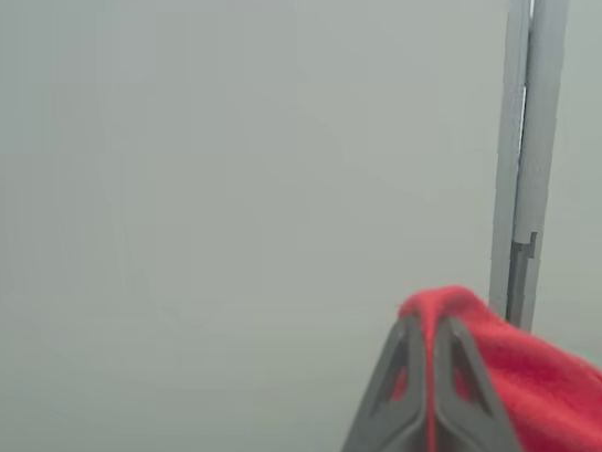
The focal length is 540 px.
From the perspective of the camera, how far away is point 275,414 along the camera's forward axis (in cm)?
64.6

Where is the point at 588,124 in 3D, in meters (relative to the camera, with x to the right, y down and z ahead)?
(0.354, -0.132, 0.634)

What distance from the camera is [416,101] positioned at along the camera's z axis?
1.971ft

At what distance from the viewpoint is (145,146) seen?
573mm

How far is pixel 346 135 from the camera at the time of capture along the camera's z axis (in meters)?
0.597

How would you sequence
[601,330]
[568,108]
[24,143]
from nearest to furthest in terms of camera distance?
[24,143]
[568,108]
[601,330]

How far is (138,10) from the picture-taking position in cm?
55.0

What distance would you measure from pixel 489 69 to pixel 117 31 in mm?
371

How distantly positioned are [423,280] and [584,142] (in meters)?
0.272

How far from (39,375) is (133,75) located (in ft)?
1.011

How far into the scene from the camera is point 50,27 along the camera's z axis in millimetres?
542

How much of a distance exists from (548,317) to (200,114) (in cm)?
49.7

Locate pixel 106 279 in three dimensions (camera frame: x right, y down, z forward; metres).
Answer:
(-0.186, 0.055, 0.591)

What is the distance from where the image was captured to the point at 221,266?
1.988 feet

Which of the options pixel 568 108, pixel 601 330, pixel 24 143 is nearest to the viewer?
pixel 24 143

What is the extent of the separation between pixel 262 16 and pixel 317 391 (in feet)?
1.343

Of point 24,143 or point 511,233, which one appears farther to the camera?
point 511,233

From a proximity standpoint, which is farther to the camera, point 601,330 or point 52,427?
point 601,330

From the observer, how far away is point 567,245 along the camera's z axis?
2.187ft

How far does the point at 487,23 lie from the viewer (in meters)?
0.595

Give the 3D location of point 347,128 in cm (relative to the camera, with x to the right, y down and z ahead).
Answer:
(5.1, -10.2, 59.7)

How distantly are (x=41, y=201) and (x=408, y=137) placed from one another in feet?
1.183

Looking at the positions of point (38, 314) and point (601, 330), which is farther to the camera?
point (601, 330)
